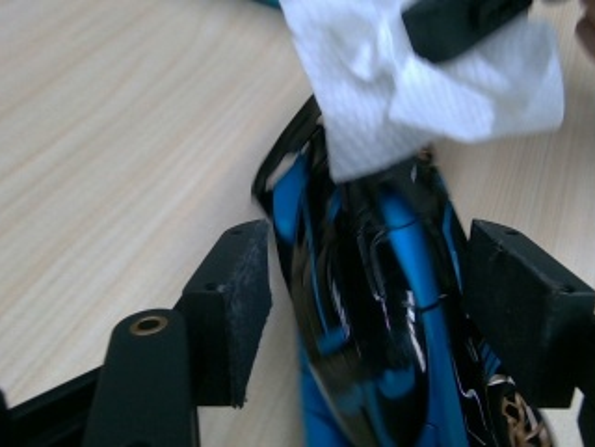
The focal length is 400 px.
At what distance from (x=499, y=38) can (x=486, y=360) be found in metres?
0.098

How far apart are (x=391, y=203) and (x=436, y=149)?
102mm

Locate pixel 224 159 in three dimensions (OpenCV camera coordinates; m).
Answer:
(-0.036, -0.032, 0.204)

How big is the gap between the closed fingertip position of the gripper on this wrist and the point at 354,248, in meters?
0.009

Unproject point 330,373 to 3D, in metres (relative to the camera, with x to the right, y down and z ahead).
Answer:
(0.010, 0.044, 0.118)

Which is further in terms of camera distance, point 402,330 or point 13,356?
point 13,356

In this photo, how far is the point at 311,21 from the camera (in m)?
0.114

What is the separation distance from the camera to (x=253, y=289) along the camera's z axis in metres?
0.084

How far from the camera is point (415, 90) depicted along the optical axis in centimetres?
11.4

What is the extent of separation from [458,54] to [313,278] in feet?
0.275

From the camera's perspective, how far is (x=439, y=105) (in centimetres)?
11.5

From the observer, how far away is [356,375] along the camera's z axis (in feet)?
0.374

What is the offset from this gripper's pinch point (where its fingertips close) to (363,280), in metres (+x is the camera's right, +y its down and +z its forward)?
(-0.001, 0.009, 0.001)

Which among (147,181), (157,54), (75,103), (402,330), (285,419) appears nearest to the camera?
(402,330)

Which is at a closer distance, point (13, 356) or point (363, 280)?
point (363, 280)

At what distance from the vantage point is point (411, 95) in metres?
0.112

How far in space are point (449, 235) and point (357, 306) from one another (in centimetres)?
3.2

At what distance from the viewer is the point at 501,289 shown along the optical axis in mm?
79

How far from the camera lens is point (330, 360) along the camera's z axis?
4.66 inches

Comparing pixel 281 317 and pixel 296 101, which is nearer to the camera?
pixel 281 317

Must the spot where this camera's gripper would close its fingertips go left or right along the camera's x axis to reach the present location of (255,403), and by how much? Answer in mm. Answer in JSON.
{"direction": "left", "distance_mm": 35}

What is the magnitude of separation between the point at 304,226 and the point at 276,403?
0.063 meters

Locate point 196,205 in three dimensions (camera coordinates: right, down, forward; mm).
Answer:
(-46, -8, 188)

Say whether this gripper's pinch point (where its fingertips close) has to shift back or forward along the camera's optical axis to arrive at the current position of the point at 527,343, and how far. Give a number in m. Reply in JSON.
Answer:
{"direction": "back", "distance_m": 0.040}

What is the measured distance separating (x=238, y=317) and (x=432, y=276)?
4.9 centimetres

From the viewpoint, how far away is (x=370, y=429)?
11.0cm

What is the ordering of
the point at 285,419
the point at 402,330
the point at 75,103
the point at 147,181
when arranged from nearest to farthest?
the point at 402,330 < the point at 285,419 < the point at 147,181 < the point at 75,103
